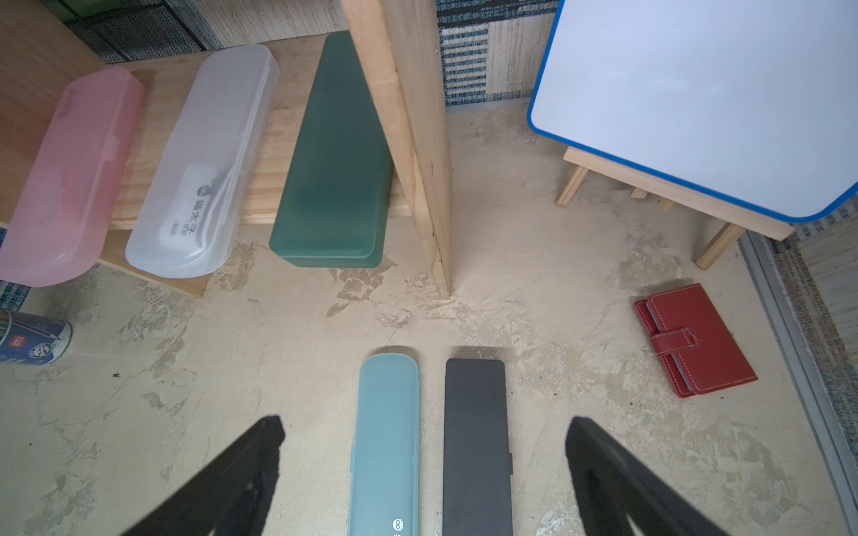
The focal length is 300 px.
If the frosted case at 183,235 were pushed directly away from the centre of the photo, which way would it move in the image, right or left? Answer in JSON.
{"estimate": "left"}
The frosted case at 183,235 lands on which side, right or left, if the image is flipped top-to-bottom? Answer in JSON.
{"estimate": "left"}
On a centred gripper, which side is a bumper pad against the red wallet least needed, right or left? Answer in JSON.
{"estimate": "left"}
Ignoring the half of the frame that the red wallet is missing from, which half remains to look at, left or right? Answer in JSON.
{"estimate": "right"}
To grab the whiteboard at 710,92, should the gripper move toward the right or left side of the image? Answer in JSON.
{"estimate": "right"}
